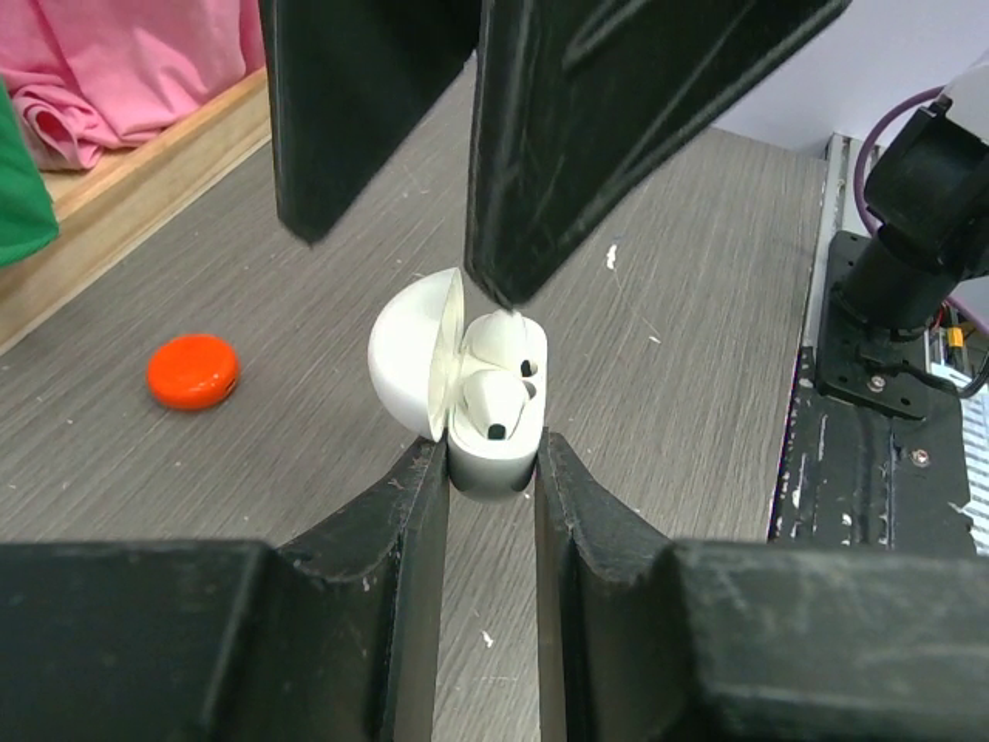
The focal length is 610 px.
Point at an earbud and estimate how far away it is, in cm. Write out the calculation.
Location: (496, 394)
Edge pixels: (467, 405), (524, 405)
Size in the image = 524 - 467 = 57 px
Physical size ≈ 1.2 cm
Distance = focal length * physical size / size in the image = 610 * 1.2 / 57 = 12.8 cm
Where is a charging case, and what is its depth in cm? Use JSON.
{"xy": [421, 359], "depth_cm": 12.4}
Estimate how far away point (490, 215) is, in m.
0.091
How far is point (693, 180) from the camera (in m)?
0.571
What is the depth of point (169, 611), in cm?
3.2
